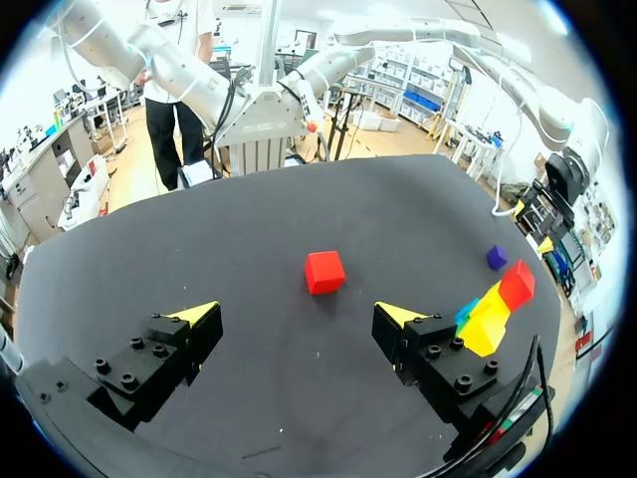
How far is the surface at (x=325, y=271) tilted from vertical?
88°

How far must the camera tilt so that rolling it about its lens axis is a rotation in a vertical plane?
49°

